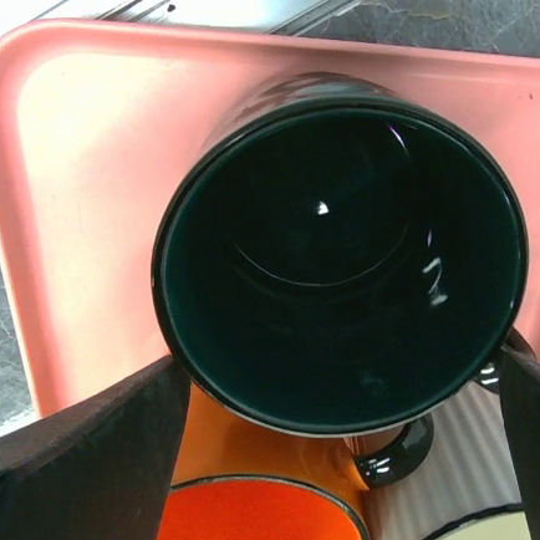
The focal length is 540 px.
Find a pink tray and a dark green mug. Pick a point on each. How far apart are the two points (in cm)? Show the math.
Pink tray: at (103, 98), depth ≈ 17.5 cm
Dark green mug: at (341, 261), depth ≈ 19.8 cm
Difference across the image ≈ 9.3 cm
Depth difference = 19.8 − 17.5 = 2.3 cm
Total distance = √(difference across the image² + depth difference²) = √(9.3² + 2.3²) = 9.6 cm
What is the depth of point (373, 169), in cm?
18.6
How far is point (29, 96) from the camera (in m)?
0.17
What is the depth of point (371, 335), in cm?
17.2
